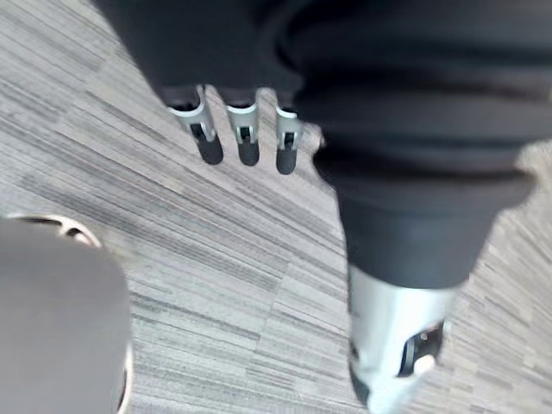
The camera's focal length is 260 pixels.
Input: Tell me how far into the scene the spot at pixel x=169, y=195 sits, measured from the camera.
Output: About 52.2 centimetres.
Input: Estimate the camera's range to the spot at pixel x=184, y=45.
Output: I'd say 6.5 centimetres.
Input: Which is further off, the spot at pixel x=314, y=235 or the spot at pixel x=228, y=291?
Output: The spot at pixel x=314, y=235 is further away.
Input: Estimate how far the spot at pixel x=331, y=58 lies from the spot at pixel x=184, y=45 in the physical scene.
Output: 4.7 centimetres
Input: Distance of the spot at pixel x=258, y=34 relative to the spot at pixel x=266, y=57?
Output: Roughly 0.5 centimetres in a straight line.
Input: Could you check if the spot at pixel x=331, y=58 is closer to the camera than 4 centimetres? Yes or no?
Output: No.
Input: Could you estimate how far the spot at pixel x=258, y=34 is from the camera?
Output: Around 6.4 centimetres.
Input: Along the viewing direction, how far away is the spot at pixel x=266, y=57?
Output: The camera is 6.7 centimetres from the spot at pixel x=266, y=57.
